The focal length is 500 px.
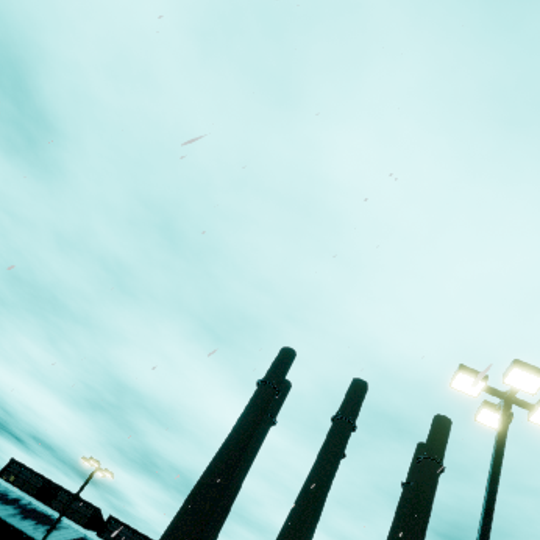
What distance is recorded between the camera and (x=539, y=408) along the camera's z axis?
34.2 ft

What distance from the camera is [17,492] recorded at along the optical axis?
4822 cm

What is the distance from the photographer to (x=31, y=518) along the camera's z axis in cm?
4305

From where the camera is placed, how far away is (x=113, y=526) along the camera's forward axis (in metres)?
48.6

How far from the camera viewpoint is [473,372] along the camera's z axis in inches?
427

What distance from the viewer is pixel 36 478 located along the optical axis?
51.4 m

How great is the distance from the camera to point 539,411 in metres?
10.5

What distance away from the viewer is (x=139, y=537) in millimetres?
47994

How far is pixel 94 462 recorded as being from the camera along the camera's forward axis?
32996 millimetres
